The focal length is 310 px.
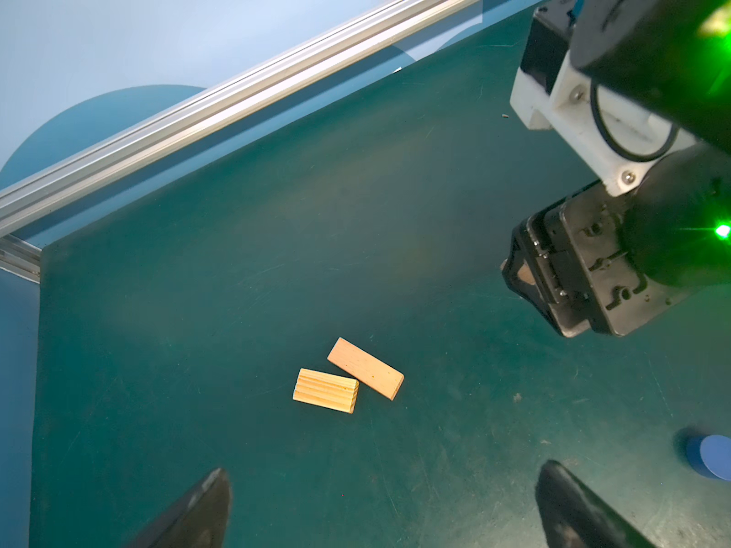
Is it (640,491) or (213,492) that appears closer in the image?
(213,492)

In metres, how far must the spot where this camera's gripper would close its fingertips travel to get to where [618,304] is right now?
0.130

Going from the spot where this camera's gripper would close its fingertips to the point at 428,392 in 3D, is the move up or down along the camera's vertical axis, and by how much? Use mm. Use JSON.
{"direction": "down", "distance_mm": 48}

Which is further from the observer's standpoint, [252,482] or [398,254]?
[398,254]

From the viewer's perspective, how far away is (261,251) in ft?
1.311

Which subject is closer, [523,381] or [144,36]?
[523,381]

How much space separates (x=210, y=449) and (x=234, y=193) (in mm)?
309

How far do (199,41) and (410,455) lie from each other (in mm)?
487

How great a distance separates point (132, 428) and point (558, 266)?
424 millimetres

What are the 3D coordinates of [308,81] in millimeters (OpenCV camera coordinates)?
(-72, -228, 422)

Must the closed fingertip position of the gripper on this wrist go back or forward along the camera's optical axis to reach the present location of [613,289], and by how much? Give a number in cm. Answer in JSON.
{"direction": "forward", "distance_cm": 4.7}

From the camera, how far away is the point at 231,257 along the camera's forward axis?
1.330 ft

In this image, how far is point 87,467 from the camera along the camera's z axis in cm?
32.3

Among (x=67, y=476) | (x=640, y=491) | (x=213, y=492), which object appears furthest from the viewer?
(x=67, y=476)

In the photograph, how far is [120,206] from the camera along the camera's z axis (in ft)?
1.608

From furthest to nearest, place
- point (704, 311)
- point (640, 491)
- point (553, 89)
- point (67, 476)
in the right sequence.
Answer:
1. point (67, 476)
2. point (704, 311)
3. point (640, 491)
4. point (553, 89)

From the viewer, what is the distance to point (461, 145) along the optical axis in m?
0.410

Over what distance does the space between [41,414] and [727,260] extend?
23.09 inches

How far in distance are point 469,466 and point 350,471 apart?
10.7cm

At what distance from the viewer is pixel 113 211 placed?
490 mm

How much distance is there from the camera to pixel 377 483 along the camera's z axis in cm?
25.9

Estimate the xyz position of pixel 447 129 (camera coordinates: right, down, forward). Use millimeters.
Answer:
(112, -179, 427)

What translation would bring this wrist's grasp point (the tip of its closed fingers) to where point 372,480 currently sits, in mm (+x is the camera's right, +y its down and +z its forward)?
(3, 114, 173)

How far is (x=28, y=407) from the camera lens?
0.372m

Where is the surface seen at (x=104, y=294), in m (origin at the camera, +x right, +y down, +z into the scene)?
(-0.343, 0.026, 0.423)

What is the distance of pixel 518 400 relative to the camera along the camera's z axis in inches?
10.44

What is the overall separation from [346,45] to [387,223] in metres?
0.219
